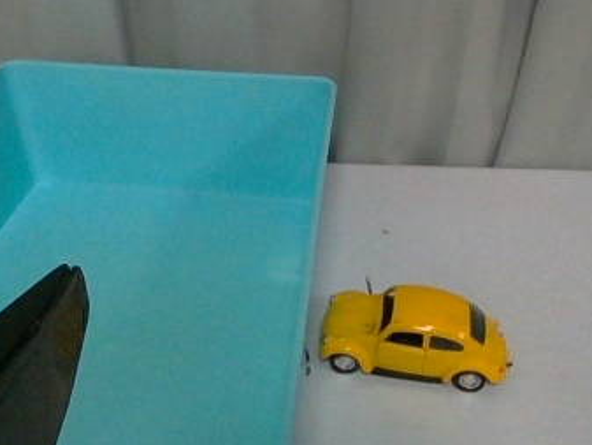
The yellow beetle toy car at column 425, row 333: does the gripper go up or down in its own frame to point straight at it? It's down.
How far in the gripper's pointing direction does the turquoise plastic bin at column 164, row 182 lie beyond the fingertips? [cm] 36.4 cm ahead.
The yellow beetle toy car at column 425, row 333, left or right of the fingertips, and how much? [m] About 0.062 m right, I think.
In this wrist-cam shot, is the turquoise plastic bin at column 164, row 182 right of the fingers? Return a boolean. false
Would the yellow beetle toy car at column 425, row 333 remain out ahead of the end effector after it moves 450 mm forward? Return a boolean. false
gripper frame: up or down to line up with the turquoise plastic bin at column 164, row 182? Shift down.
